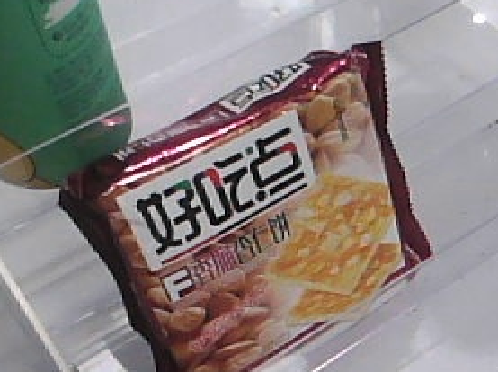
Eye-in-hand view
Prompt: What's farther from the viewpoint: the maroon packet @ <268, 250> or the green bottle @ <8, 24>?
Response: maroon packet

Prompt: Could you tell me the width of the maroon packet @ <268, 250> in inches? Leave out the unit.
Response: 5.3

